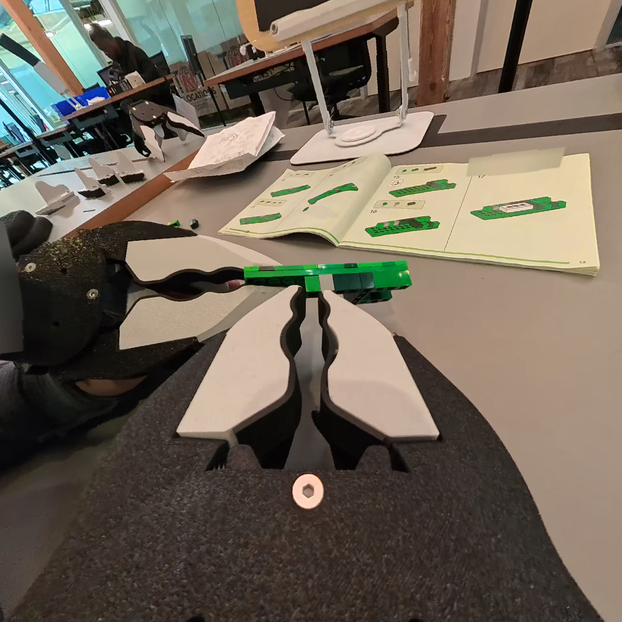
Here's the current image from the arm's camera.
> Would you say the point at 598,513 lies more than 20 cm from where the camera is?
A) No
B) Yes
A
> Would you say the point at 375,424 lies more than 3 cm from where the camera is?
A) Yes
B) No
A
> Would you say the point at 166,337 lies more than 30 cm from where the camera is?
A) Yes
B) No
B
> Would you say the point at 82,14 lies more than 200 cm from where the camera is?
A) No
B) Yes
B
> Would you say the point at 191,362 lies more than 20 cm from where the camera is?
A) No
B) Yes
A
